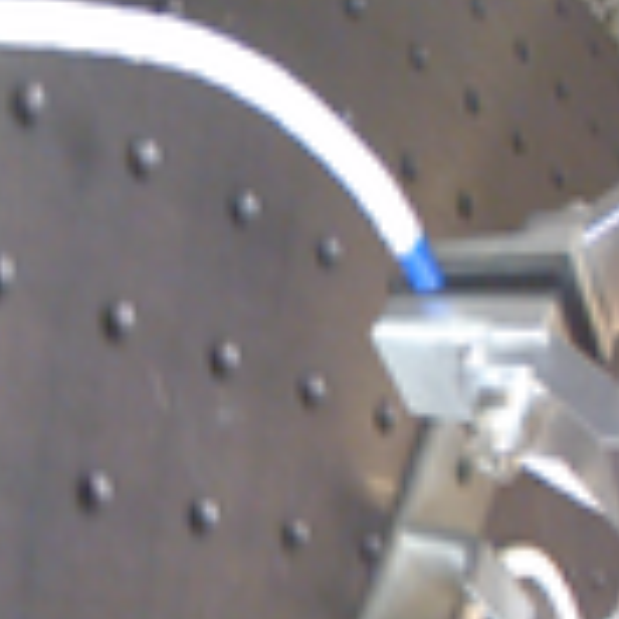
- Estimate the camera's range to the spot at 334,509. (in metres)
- 0.169 m
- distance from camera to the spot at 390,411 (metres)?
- 0.183 m
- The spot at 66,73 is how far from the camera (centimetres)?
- 12.9 cm
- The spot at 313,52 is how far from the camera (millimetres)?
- 170 mm
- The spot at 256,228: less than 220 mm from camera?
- yep
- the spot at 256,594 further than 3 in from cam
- yep
